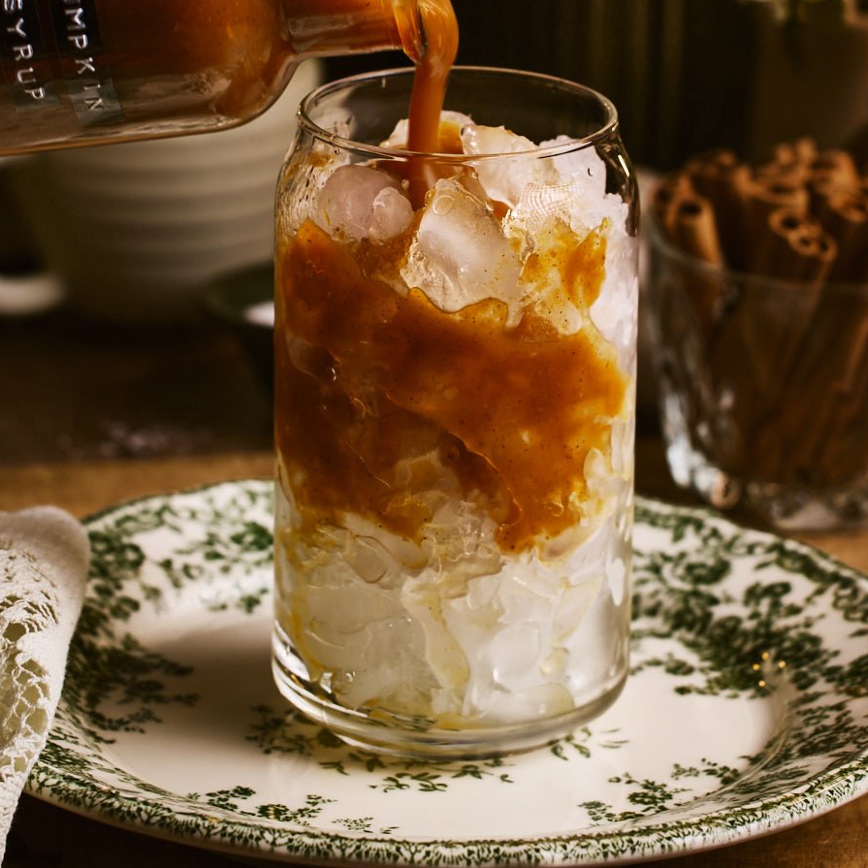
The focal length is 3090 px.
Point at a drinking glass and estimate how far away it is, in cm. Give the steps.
Pixel: (457, 413)
Edges: (446, 754), (463, 68)
Apparent size = sqrt((463 - 446)^2 + (754 - 68)^2) = 686 px
Real size: about 14.3 cm
Distance = focal length * real size / apparent size = 3090 * 14.3 / 686 = 64.4 cm
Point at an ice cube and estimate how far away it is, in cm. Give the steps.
Pixel: (461, 253)
Edges: (431, 194), (511, 319)
Apparent size = sqrt((511 - 431)^2 + (319 - 194)^2) = 148 px
Real size: about 3.0 cm
Distance = focal length * real size / apparent size = 3090 * 3.0 / 148 = 62.6 cm
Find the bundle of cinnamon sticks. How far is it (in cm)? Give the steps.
Pixel: (794, 317)
Edges: (811, 482), (815, 146)
Apparent size = sqrt((815 - 811)^2 + (482 - 146)^2) = 336 px
Real size: about 8.7 cm
Distance = focal length * real size / apparent size = 3090 * 8.7 / 336 = 80.0 cm
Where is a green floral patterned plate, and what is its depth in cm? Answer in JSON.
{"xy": [616, 790], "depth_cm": 64.9}
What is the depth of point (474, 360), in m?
0.633
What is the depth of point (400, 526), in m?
0.640
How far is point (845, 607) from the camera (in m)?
0.714
